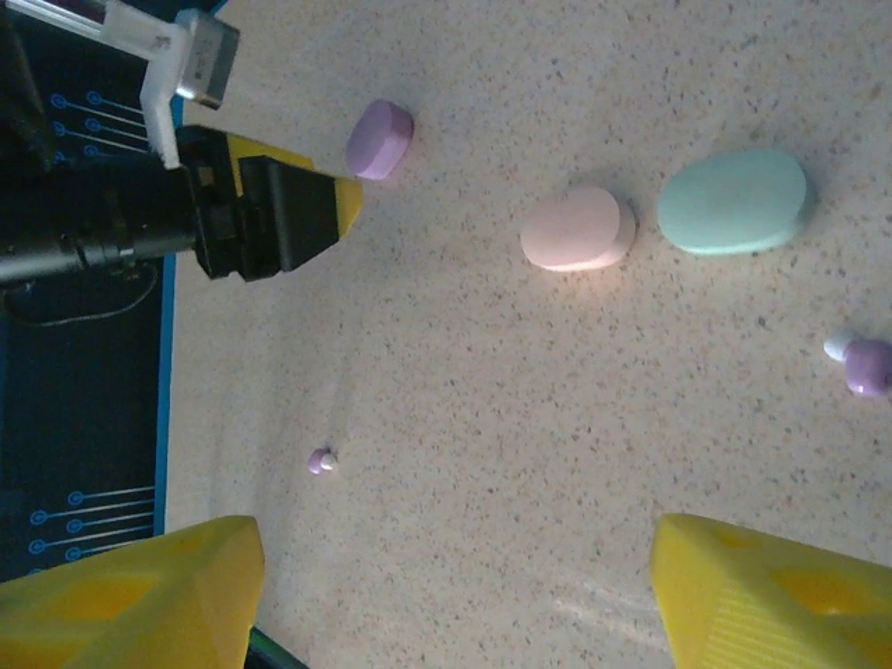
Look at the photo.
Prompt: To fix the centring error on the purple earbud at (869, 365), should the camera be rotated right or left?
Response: right

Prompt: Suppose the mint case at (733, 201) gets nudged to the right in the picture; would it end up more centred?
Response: no

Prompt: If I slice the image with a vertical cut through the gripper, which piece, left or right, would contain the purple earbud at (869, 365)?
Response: right

